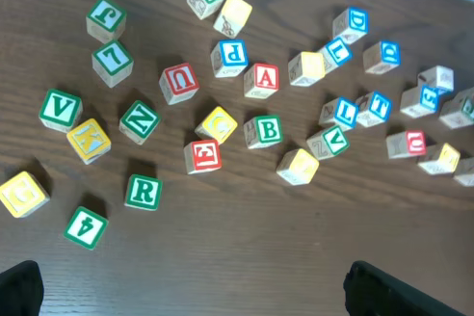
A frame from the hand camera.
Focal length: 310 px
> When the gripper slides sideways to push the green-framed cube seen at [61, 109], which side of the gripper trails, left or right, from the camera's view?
right
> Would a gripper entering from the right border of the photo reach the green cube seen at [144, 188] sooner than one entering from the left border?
no
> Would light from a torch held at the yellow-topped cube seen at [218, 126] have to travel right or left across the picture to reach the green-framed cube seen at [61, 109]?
left
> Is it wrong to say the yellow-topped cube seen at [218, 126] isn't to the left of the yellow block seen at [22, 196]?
no
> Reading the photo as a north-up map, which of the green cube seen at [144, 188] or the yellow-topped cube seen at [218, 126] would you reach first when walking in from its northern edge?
the yellow-topped cube
